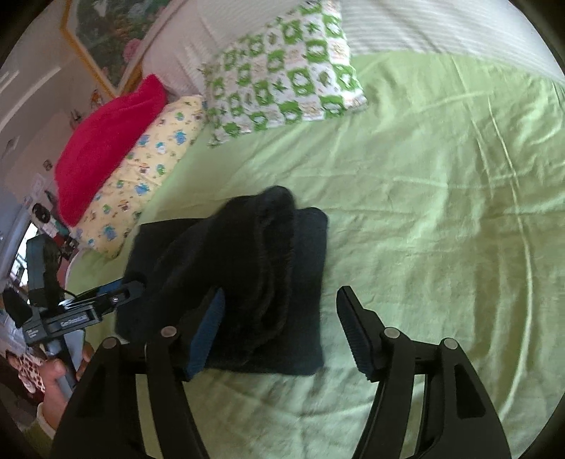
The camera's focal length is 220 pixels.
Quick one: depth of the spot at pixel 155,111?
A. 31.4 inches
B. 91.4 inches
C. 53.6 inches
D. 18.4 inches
D.
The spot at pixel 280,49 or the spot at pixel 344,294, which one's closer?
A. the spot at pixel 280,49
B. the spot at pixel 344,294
B.
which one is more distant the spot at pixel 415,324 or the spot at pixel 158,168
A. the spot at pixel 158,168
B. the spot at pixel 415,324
A.
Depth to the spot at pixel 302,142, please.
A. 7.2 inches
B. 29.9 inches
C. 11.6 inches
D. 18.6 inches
C.
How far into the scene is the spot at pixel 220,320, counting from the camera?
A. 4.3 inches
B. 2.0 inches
A.
